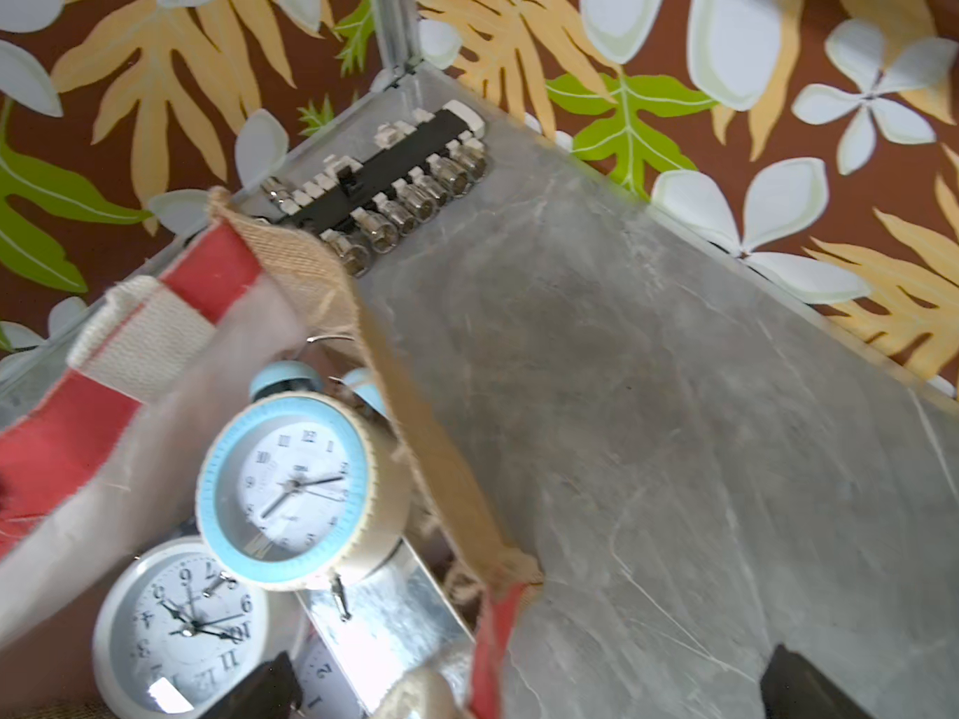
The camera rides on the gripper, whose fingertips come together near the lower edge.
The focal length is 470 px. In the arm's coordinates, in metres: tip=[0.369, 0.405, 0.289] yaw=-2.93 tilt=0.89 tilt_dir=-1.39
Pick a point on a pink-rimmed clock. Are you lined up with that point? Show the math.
Pink-rimmed clock: at (323, 698)
Spot straight below the gripper: (501, 657)
Error right in the picture ~ -0.097 m
Error up in the picture ~ -0.018 m
Picture right, in the arm's axes = (cos(yaw), sin(yaw)) = (cos(-2.93), sin(-2.93)) = (-0.978, -0.210)
Picture up, in the arm's axes = (-sin(yaw), cos(yaw)) = (0.210, -0.978)
Move = error right * picture right + error up * picture up = -0.097 * (-0.978, -0.210) + (-0.018) * (0.210, -0.978) = (0.091, 0.038) m
New position = tip + move = (0.369, 0.405) + (0.091, 0.038) = (0.460, 0.443) m
Distance to move = sqrt(0.091**2 + 0.038**2) = 0.099 m
Lined up (within 0.02 m)? 0.099 >= 0.02, so no
